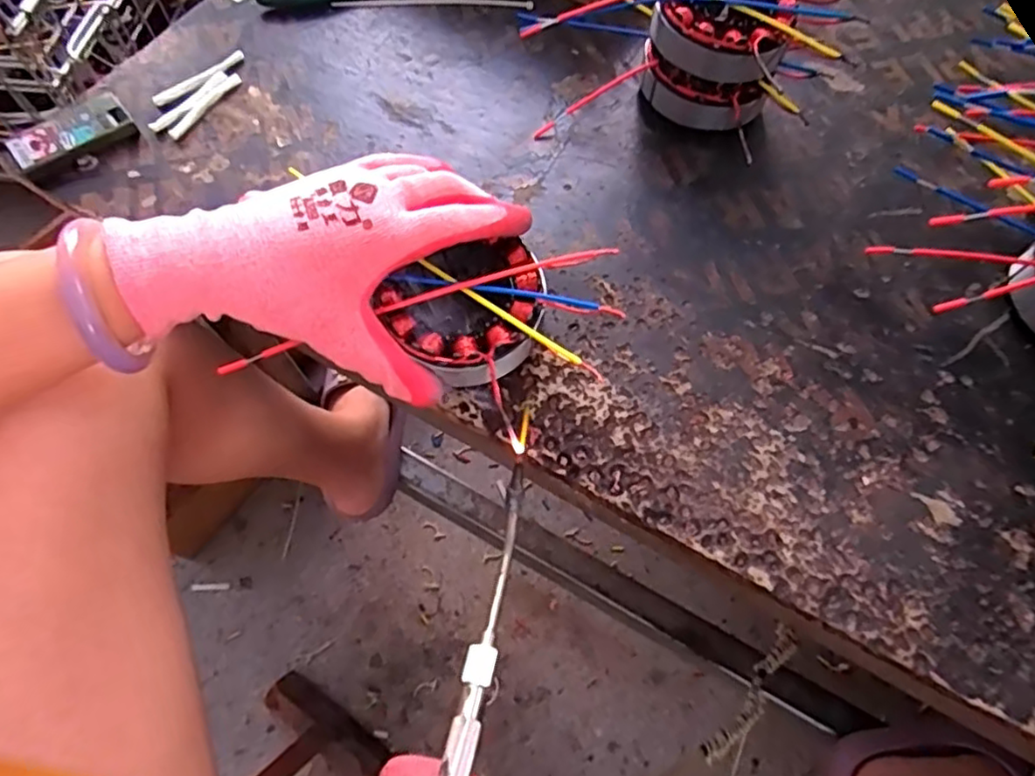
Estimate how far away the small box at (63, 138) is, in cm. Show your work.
Edges: (13, 166), (125, 107)
True size ≈ 7.8 cm
Size in pixels = √((125 - 13)² + (166 - 107)²) = 127 px
Focal length ≈ 640 px
Depth = focal length · true size / size in pixels = 640 · 7.8 / 127 = 39.3 cm
